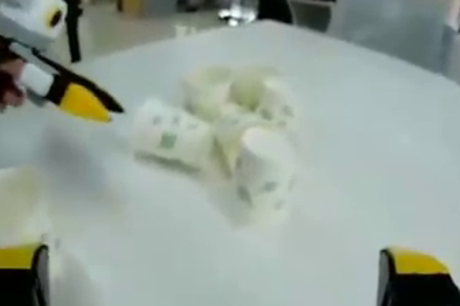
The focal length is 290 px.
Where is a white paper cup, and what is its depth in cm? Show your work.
Pixel: (206, 88)
Edge pixels: (184, 92), (229, 92)
Size in the image = 229 - 184 = 45 px
Physical size ≈ 5.9 cm
Depth = focal length · physical size / size in the image = 290 · 5.9 / 45 = 38.0 cm
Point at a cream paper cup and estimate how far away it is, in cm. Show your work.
Pixel: (275, 108)
Edge pixels: (261, 98), (296, 108)
Size in the image = √((296 - 261)² + (108 - 98)²) = 36 px
Physical size ≈ 4.6 cm
Depth = focal length · physical size / size in the image = 290 · 4.6 / 36 = 37.1 cm
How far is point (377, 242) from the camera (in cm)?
24.2
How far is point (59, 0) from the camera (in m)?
0.276
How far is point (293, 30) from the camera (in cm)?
107.1
